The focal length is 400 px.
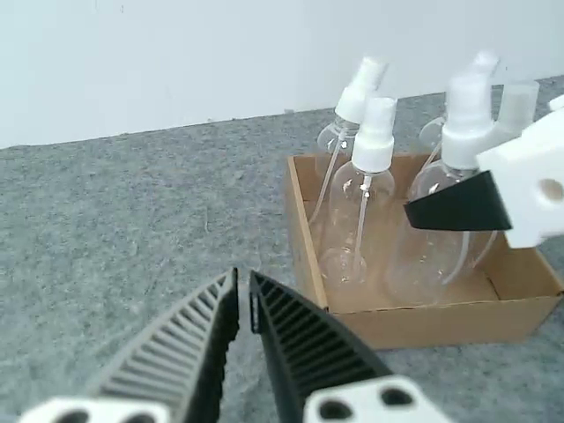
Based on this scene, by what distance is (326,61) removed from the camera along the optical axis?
18.57 inches

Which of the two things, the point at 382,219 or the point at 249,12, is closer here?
the point at 382,219

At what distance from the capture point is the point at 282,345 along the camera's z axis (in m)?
0.09

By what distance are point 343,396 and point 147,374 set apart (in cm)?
4.0

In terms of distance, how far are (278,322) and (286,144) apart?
35.7 cm

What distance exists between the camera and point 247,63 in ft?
1.45

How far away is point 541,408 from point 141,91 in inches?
17.19

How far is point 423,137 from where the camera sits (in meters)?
0.31

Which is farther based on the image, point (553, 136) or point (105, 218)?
point (105, 218)

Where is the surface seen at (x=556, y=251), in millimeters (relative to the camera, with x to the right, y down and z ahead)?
(233, 33, 336)

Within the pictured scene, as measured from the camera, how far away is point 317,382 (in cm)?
8.3

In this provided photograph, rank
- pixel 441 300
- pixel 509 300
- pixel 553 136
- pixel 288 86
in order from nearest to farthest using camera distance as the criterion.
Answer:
pixel 553 136 < pixel 509 300 < pixel 441 300 < pixel 288 86

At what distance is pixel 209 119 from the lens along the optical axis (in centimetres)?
47.1

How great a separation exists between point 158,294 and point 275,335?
0.694 ft

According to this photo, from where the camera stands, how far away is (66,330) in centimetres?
26.5

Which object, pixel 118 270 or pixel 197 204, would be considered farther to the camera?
pixel 197 204

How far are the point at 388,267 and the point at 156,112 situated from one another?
30.4 cm

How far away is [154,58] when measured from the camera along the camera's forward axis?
0.41 m

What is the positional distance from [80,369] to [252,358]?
0.347ft

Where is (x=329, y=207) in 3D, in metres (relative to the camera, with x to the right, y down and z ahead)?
(0.033, -0.004, 0.272)

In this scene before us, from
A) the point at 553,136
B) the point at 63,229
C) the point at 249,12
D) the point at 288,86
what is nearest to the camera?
the point at 553,136

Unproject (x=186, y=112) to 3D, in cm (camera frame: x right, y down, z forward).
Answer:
(-10.8, -11.5, 45.7)

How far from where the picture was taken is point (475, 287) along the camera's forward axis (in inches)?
11.89
